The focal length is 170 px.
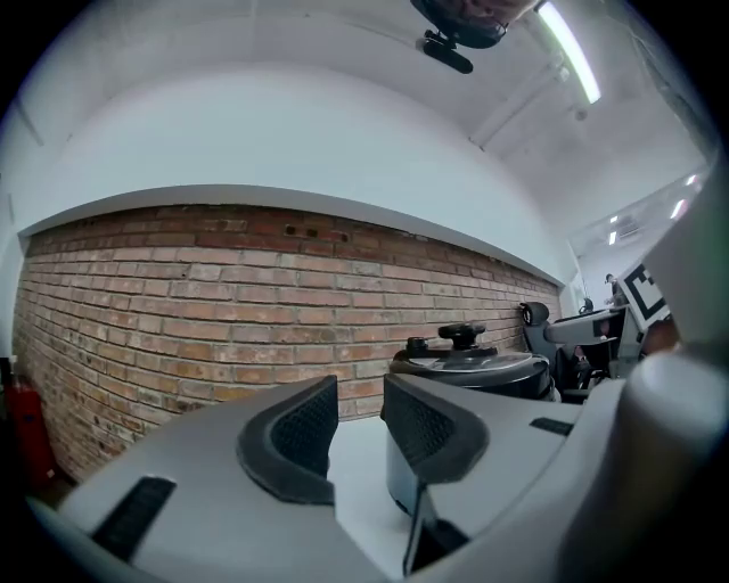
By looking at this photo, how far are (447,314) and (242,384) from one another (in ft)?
2.555

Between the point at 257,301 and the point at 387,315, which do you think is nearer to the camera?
the point at 257,301

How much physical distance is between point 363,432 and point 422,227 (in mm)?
721

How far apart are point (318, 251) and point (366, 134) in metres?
0.606

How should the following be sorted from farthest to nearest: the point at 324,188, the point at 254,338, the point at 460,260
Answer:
the point at 460,260
the point at 324,188
the point at 254,338

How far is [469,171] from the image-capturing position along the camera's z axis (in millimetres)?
930

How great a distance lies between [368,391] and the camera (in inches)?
19.55

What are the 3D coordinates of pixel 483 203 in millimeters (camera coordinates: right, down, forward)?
(751, -531, 853)

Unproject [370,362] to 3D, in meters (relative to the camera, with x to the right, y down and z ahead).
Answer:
(0.034, 0.232, 0.526)

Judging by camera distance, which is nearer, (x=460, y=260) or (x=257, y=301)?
(x=257, y=301)

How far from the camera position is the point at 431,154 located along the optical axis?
787 millimetres

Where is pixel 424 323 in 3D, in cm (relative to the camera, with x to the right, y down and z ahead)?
(24.8, 13.0, 63.7)

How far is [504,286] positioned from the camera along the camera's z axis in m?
0.942

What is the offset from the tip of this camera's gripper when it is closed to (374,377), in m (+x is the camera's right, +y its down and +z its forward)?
(0.037, 0.226, 0.406)

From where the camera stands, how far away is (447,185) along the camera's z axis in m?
0.735

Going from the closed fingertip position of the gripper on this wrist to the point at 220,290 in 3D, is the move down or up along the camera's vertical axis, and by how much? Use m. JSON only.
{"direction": "up", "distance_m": 0.052}

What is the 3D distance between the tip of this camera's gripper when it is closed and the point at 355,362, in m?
0.437

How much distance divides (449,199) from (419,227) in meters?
0.254

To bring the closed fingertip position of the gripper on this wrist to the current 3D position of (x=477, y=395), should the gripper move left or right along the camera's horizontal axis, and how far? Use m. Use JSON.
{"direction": "right", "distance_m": 0.047}

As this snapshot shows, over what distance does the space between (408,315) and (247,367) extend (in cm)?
54.6

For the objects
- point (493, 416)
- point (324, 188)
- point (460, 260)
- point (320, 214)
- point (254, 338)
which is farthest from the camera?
point (460, 260)

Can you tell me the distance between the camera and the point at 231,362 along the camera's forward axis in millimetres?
393

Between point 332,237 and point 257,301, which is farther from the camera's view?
point 332,237

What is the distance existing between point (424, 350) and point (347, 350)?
303mm

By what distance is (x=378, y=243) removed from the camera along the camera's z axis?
2.169 feet

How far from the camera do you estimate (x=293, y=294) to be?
0.503 m

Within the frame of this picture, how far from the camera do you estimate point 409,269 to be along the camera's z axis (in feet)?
2.231
